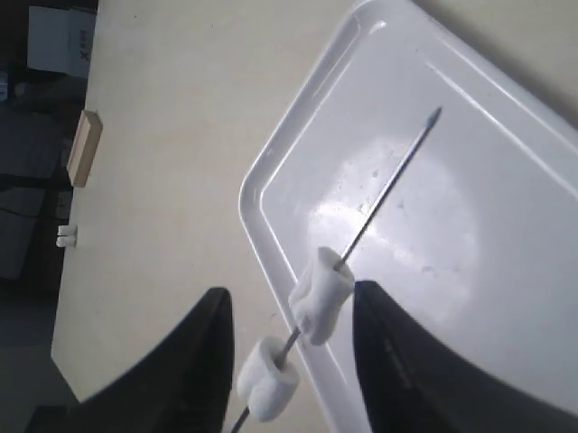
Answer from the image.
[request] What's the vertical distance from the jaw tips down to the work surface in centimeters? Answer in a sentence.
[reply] The tool tip's height over the work surface is 11.8cm.
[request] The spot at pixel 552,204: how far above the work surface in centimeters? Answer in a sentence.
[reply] The spot at pixel 552,204 is 0.0cm above the work surface.
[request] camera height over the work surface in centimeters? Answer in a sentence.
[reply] The camera is 19.8cm above the work surface.
